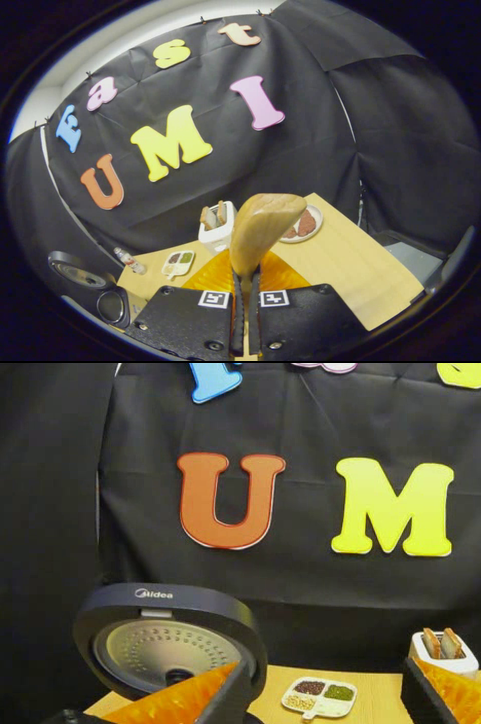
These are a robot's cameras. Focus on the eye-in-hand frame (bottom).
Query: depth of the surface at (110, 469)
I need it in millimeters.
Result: 952 mm.
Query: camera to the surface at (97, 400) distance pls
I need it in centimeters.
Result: 87.4 cm.
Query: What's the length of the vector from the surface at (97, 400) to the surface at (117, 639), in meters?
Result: 0.867 m.
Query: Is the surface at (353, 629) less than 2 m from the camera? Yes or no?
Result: Yes.
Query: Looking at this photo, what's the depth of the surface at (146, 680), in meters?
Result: 0.396 m.
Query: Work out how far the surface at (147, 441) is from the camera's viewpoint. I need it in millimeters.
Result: 926 mm.
